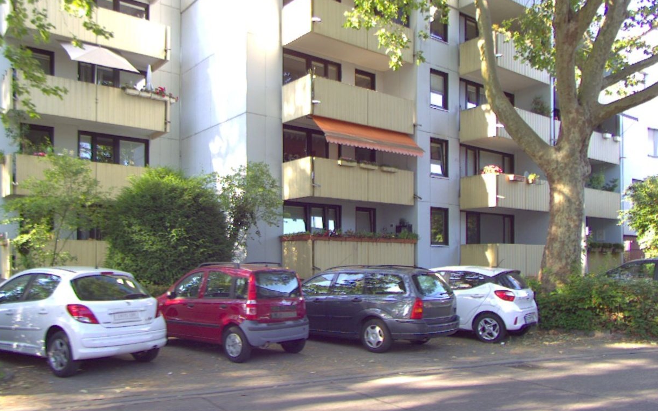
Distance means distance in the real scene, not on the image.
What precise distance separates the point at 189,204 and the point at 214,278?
557cm

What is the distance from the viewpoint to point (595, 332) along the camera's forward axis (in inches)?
471

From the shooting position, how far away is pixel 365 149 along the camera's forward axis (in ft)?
79.9

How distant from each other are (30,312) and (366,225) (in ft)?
55.9

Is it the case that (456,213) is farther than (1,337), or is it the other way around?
(456,213)

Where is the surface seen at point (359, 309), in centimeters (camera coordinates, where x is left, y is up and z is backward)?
(-56, -185, -992)

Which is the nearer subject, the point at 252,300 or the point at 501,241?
the point at 252,300

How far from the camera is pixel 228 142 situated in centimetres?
1967

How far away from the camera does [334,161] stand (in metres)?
19.4

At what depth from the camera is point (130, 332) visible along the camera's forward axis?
721cm

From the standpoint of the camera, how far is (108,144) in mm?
24640

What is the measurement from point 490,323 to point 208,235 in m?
7.47

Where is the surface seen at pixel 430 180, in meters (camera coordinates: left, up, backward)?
(-4.13, 0.95, -22.94)

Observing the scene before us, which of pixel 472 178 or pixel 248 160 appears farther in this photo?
pixel 472 178

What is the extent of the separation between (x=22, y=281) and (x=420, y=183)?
56.6ft

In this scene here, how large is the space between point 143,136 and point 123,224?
917cm

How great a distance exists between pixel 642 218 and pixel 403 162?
34.4ft

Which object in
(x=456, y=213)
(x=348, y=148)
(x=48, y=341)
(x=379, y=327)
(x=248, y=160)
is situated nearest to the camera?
(x=48, y=341)

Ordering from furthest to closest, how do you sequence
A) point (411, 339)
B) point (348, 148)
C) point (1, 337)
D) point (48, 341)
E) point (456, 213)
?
point (456, 213)
point (348, 148)
point (411, 339)
point (1, 337)
point (48, 341)

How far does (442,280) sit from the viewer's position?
33.3 ft

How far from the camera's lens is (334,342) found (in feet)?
32.5

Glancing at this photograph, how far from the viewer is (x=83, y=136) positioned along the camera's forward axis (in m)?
20.2

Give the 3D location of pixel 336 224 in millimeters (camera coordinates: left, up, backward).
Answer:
(-228, -662, -18893)
